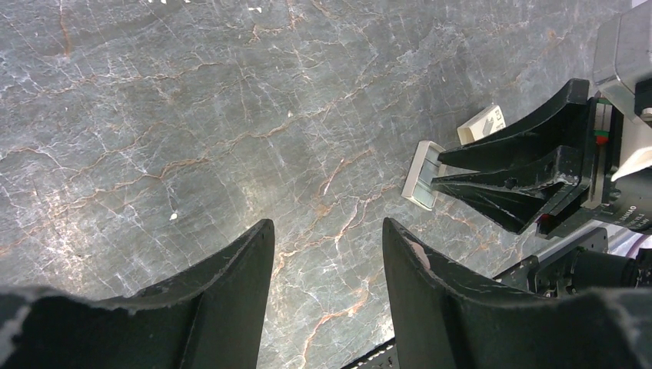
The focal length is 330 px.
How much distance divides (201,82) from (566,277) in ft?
1.604

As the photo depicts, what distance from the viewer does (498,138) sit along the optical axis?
24.8 centimetres

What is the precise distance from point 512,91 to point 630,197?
0.222m

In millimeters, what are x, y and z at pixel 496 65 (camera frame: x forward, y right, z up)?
(364, 182, 132)

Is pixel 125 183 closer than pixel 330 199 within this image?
Yes

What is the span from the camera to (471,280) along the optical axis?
0.082 meters

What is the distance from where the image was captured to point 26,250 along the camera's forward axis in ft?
0.570

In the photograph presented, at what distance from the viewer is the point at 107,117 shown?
0.189 m

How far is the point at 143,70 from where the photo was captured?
19.7 centimetres

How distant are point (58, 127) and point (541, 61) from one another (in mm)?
485

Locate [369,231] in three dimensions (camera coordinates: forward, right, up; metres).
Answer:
(0.285, 0.033, -0.040)

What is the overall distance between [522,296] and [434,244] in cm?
26.7

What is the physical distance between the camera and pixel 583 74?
463mm

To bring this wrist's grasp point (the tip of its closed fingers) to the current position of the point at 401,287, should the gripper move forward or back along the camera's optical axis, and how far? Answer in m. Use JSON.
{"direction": "back", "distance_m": 0.042}

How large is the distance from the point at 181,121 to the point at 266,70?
2.72 inches

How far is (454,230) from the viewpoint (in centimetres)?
33.9

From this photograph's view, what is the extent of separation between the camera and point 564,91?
0.207m

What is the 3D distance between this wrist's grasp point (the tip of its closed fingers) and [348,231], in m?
0.128

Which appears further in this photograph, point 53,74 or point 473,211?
point 473,211

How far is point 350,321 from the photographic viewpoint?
279 mm

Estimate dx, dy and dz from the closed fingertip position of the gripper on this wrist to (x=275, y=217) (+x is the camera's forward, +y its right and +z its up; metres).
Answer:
(0.093, -0.038, -0.004)

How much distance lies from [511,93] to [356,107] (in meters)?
0.219

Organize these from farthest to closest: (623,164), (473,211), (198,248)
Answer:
1. (473,211)
2. (198,248)
3. (623,164)

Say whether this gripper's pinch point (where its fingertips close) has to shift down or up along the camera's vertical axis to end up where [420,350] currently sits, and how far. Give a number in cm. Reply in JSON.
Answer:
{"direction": "down", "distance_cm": 2.5}

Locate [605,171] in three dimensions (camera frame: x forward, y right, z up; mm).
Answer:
(180, 150, 8)

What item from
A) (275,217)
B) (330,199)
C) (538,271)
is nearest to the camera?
(275,217)

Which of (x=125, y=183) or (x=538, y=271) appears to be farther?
(x=538, y=271)
